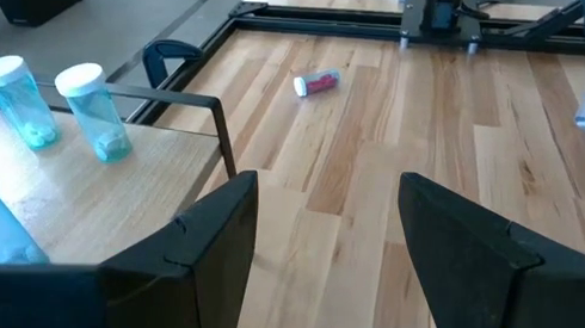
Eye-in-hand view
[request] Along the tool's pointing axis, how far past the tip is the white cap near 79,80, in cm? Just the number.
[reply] 12.3
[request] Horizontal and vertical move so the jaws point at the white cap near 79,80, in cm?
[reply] left 14.0; up 0.2
